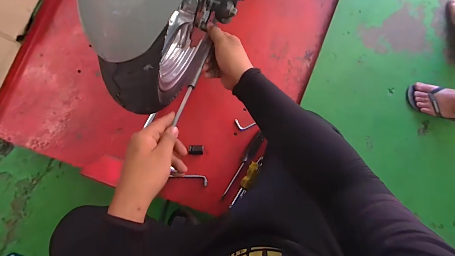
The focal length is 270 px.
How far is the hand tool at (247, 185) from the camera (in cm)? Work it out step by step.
Opposite edges: (254, 162), (230, 208)
Real span parallel to the image plane: about 14.1 cm
Span in pixels = sqrt((254 - 230)^2 + (208 - 162)^2) = 52 px
Depth = focal length * real span / span in pixels = 270 * 14.1 / 52 = 73.2 cm
